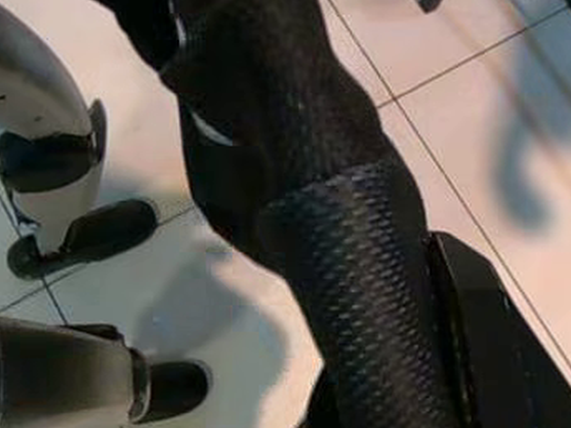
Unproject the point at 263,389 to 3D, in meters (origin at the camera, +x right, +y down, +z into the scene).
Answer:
(-0.024, 0.205, 0.816)

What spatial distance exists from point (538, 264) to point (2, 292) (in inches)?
26.41

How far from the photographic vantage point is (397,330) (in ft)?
0.244

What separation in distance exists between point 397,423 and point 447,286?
0.016 m

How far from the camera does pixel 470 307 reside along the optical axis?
0.073 meters

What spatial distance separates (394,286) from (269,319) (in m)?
0.782

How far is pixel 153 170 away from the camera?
2.867 feet

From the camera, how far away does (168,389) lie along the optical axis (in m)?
0.772

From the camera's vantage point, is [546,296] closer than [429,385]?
No

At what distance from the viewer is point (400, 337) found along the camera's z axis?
0.244 feet

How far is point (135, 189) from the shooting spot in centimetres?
86.5

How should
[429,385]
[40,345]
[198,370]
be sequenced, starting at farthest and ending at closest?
1. [198,370]
2. [40,345]
3. [429,385]

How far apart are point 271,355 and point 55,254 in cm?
27.8

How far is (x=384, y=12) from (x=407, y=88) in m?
0.124

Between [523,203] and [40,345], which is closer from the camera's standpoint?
[40,345]

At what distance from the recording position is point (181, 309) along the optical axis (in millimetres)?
835

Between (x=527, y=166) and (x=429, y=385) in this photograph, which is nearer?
(x=429, y=385)

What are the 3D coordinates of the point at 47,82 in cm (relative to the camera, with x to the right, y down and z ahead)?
(-15.9, -9.0, 46.6)

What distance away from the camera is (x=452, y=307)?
7.5 cm

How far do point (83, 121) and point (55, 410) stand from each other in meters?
0.219

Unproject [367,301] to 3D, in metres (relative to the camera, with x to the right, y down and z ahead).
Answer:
(0.009, 0.009, 0.073)

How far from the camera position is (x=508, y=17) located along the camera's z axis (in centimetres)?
97.9

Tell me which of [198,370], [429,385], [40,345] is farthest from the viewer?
[198,370]
